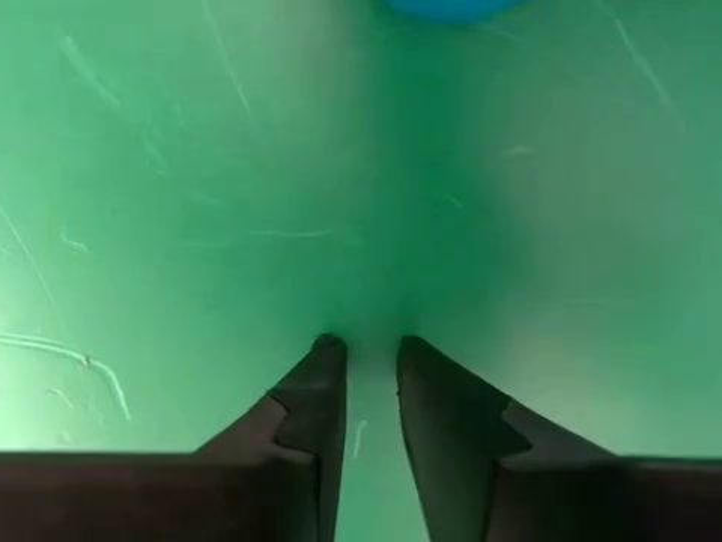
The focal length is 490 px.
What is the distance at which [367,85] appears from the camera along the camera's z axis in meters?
0.09

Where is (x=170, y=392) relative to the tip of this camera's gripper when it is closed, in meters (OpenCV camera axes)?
(-0.046, 0.009, 0.001)

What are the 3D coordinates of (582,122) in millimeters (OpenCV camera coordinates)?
(41, -27, 93)

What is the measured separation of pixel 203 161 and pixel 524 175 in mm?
63

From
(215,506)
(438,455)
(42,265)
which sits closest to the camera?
(215,506)

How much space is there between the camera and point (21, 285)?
0.11 metres

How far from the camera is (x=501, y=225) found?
0.322 ft

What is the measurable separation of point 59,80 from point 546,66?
0.10m

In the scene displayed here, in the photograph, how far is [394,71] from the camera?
0.304 feet

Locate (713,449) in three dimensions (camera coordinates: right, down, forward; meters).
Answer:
(0.072, 0.037, 0.105)

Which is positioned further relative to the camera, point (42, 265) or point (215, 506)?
point (42, 265)

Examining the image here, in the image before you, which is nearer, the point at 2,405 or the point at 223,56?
the point at 223,56

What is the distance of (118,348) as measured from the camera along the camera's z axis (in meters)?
0.11

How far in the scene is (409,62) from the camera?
9.2 centimetres

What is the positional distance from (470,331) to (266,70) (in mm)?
67

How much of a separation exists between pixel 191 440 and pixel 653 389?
0.334 feet

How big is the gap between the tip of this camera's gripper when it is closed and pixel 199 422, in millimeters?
43

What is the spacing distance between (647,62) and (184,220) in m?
0.09

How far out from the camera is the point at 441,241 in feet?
0.33

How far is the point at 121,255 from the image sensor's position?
0.339ft

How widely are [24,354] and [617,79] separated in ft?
0.46

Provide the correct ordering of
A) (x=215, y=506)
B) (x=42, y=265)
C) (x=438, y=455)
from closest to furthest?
1. (x=215, y=506)
2. (x=438, y=455)
3. (x=42, y=265)

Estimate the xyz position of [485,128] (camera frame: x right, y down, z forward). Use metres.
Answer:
(0.023, -0.027, 0.094)

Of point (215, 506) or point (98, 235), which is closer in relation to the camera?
point (215, 506)

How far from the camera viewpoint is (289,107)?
0.10 m

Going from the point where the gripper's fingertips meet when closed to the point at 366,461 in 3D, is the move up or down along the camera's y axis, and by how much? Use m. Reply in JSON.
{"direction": "down", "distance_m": 0.024}

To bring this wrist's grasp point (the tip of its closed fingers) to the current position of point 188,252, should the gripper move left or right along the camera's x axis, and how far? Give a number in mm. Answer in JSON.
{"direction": "left", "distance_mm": 39}
